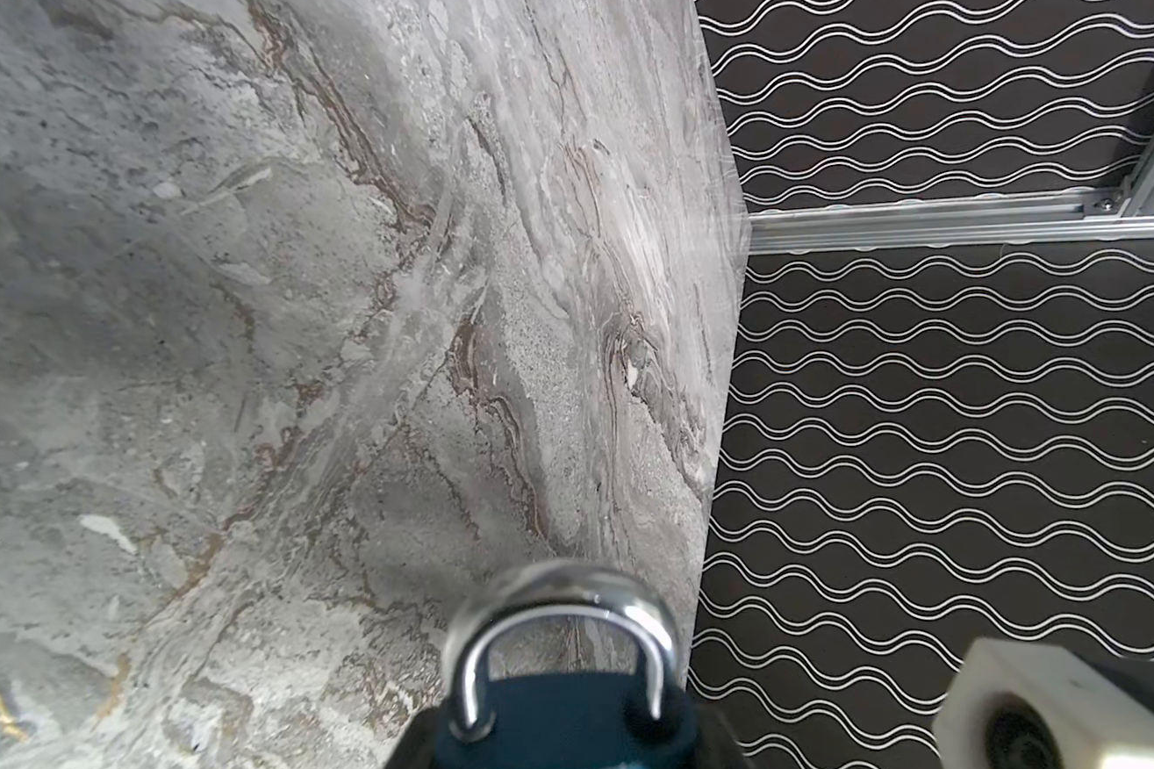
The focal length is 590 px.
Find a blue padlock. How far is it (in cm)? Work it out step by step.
Pixel: (562, 753)
Edge pixels: (442, 727), (696, 727)
Apparent size = 696 − 442 = 254 px
Actual size ≈ 3.6 cm
Distance from the camera = focal length × actual size ÷ apparent size = 590 × 3.6 ÷ 254 = 8.4 cm
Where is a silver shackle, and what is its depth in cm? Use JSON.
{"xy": [549, 588], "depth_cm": 7.2}
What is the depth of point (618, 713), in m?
0.085
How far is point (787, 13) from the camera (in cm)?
53.1
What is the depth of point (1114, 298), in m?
0.615
